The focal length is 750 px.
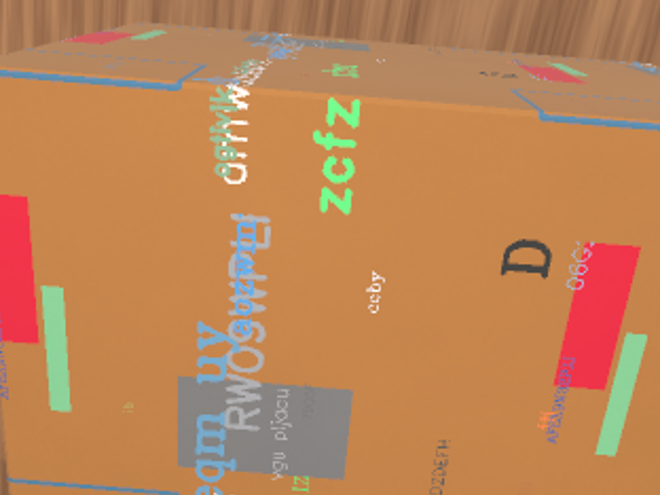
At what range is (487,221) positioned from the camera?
11.4cm

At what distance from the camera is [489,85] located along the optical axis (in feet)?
0.432

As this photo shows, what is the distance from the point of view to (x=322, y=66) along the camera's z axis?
0.139 m

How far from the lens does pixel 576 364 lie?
12.2 centimetres

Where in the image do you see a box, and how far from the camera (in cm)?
[392, 396], 12.5 cm

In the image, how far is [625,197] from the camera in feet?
0.368

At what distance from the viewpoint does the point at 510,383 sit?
123mm

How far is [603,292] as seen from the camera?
0.117 meters

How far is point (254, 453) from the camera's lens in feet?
0.423
